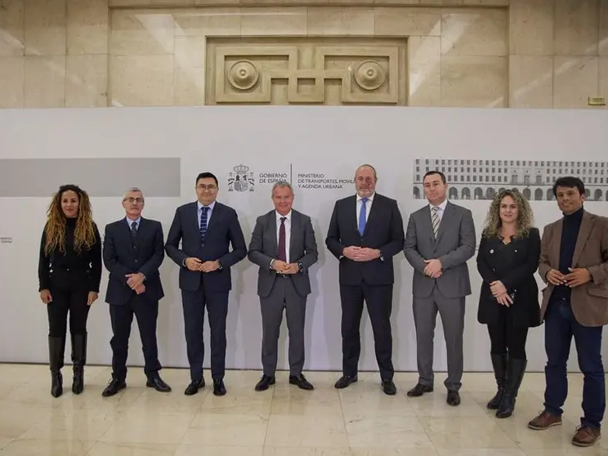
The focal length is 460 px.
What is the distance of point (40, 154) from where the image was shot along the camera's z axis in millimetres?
4615

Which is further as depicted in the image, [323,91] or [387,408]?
[323,91]

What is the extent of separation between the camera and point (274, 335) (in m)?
3.98

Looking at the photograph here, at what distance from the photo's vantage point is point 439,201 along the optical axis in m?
3.75

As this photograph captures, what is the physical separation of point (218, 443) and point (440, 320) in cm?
248

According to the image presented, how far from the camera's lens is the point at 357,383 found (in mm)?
4141

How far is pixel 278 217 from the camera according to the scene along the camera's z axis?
4.02 meters

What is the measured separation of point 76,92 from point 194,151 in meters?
2.22

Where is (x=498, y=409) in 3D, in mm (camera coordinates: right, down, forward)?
(1449, 1351, 3379)

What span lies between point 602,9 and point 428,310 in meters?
4.42

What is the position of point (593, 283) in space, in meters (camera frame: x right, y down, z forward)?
(1.86, 0.36, 2.91)

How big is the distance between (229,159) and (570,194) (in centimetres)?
292

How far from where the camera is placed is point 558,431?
3134 mm

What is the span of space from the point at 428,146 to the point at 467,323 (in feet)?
5.82

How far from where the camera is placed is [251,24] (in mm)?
5573

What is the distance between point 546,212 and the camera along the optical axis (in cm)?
446

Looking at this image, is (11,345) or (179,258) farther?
(11,345)

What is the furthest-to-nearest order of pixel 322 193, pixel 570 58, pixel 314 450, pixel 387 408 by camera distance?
1. pixel 570 58
2. pixel 322 193
3. pixel 387 408
4. pixel 314 450

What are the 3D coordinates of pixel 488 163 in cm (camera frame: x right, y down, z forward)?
(180, -63, 444)

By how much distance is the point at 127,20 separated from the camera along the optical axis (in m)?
5.65

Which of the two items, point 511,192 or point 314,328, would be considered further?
point 314,328

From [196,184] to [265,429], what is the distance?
2038 mm

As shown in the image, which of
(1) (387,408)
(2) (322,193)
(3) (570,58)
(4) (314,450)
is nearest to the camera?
(4) (314,450)
